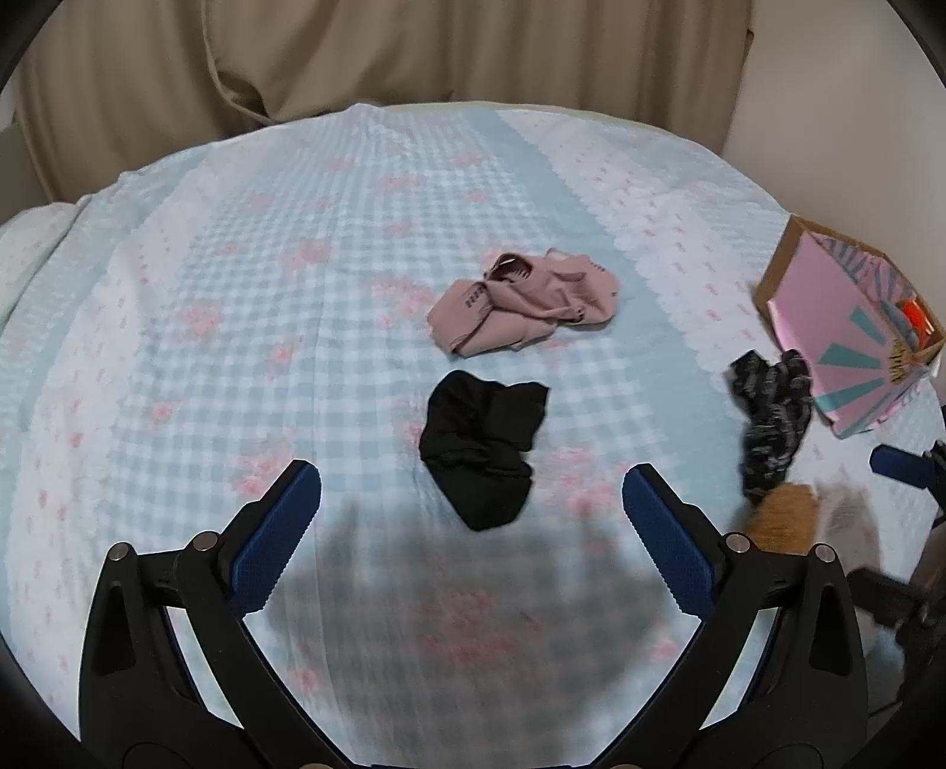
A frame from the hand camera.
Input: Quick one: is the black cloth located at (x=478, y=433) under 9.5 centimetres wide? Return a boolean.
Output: True
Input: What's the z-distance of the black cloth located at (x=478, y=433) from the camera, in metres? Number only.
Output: 0.159
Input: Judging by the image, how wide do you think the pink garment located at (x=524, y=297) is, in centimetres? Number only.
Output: 5.8
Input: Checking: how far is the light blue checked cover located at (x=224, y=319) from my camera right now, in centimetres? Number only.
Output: 22.2
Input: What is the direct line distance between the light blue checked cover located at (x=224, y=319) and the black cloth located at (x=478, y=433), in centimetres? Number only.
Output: 20.5
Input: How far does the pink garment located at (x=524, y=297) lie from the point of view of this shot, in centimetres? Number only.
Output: 21.9
